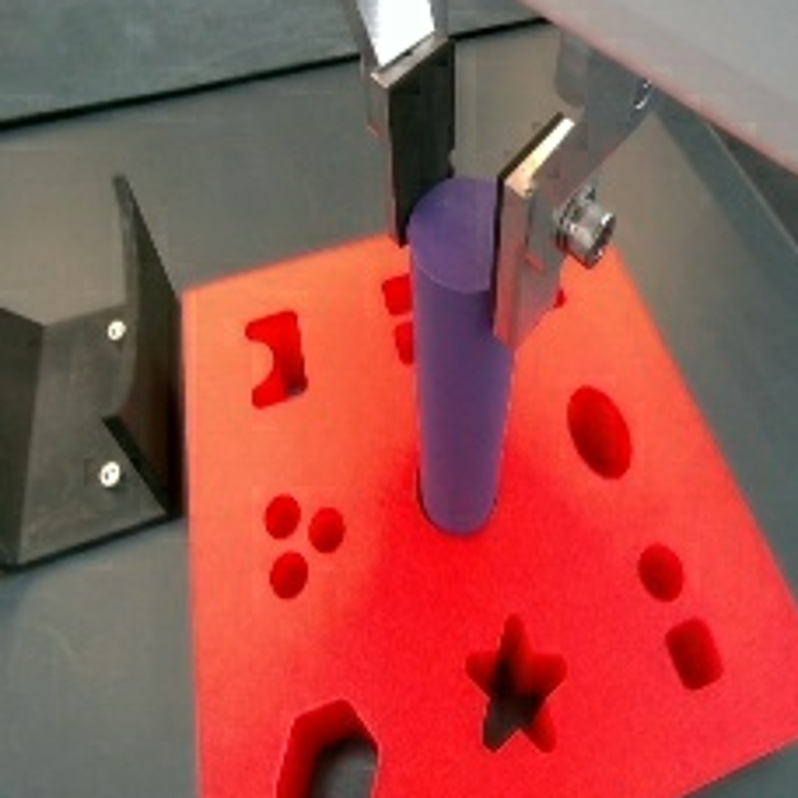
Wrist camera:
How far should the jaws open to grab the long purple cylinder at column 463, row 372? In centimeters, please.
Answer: 2.8 cm
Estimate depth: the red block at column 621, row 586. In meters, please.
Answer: 0.218 m
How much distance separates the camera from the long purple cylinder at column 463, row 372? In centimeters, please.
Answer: 16.4 cm
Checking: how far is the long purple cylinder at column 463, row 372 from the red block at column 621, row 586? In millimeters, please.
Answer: 107 mm
